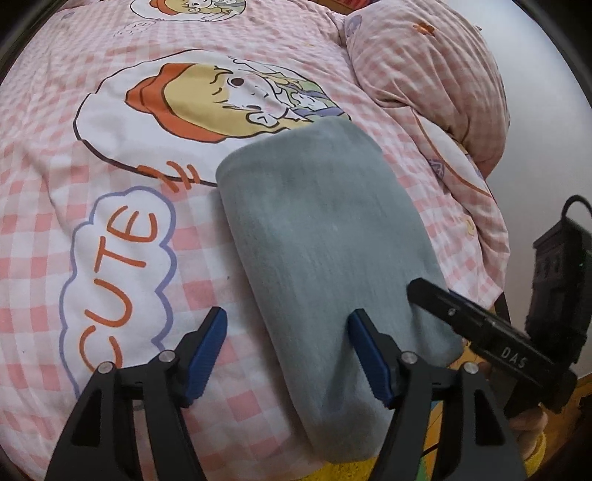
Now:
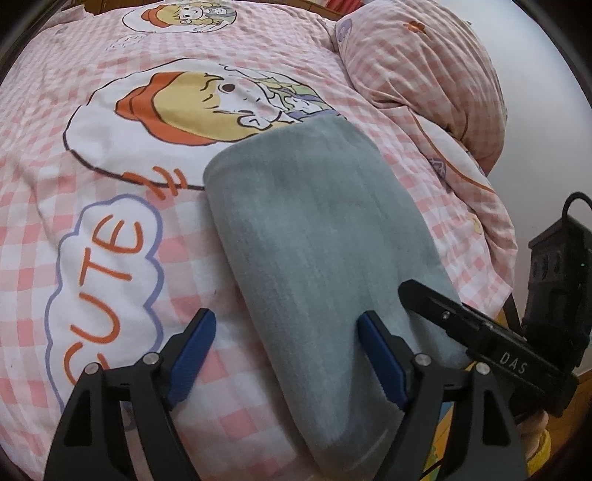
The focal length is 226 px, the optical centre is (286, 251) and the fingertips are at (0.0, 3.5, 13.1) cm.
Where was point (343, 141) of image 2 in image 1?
[347, 143]
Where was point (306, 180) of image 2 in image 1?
[312, 181]
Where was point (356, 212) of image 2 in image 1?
[357, 211]
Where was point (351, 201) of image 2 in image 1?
[353, 200]
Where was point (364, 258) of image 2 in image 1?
[363, 253]
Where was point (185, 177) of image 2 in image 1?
[198, 173]
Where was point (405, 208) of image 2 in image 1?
[403, 208]
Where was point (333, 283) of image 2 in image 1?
[334, 276]
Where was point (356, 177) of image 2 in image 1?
[358, 178]
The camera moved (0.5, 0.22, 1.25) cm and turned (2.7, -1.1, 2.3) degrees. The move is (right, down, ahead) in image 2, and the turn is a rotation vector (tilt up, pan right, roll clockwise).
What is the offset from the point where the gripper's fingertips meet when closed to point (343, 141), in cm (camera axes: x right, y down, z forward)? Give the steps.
In image 1: (347, 143)
Lens distortion: large, but it has little effect on this depth
Without the rotation = (347, 143) rotated by (-2.7, 1.1, -2.3) degrees = (346, 153)
Parallax in y = 153 - 141 = 12 px
Pixels from centre = 153 - 251 = -98 px
Depth = (focal length * move down - pixels from centre * move ahead) / parallax = (226 * 0.22 - (-98) * 1.25) / 12 = (49.72 - (-122.5)) / 12 = 172.22 / 12 = 14.4 cm
Right of the camera: about 4.0 cm
Down from the camera: about -7.9 cm
Offset = (right, down, depth) - fingertips = (4.0, -7.9, 14.4) - (0.0, 3.5, 13.1) = (4.0, -11.4, 1.3) cm
If I closed now, would that point be between the fingertips? no
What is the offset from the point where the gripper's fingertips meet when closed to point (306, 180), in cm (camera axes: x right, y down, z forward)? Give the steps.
In image 1: (312, 181)
Lens distortion: small
Without the rotation = (312, 181) rotated by (-2.7, 1.1, -2.3) degrees = (313, 191)
Parallax in y = 191 - 180 = 11 px
Pixels from centre = 191 - 251 = -60 px
Depth = (focal length * move down - pixels from centre * move ahead) / parallax = (226 * 0.22 - (-60) * 1.25) / 11 = (49.72 - (-75)) / 11 = 124.72 / 11 = 11.3 cm
Right of the camera = (x - centre x) * depth / focal length = (306 - 286) * 11.3 / 226 = 1.0 cm
Down from the camera = (y - centre y) * depth / focal length = (180 - 251) * 11.3 / 226 = -3.6 cm
Offset = (right, down, depth) - fingertips = (1.0, -3.6, 11.3) - (0.0, 3.5, 13.1) = (1.0, -7.1, -1.8) cm
If I closed now, would that point be between the fingertips? no
